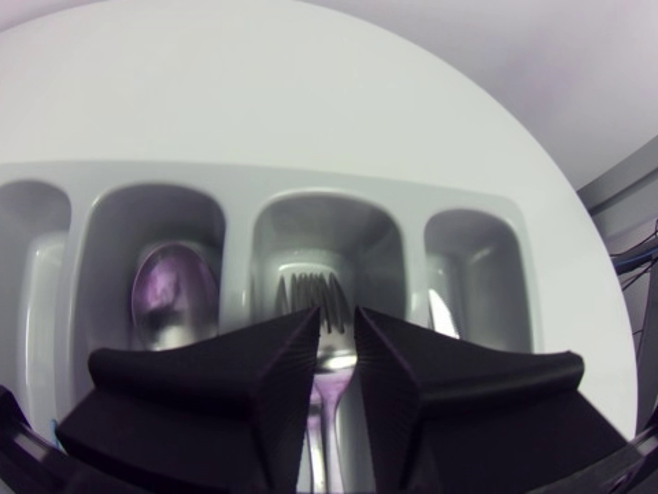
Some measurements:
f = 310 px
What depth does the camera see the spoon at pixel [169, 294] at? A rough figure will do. Around 11 cm.
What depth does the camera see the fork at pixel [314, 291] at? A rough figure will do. Around 14 cm.
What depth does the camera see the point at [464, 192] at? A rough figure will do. Around 13 cm.
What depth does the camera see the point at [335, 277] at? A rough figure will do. Around 16 cm.
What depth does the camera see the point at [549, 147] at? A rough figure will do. Around 48 cm.
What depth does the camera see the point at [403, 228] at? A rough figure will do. Around 12 cm.
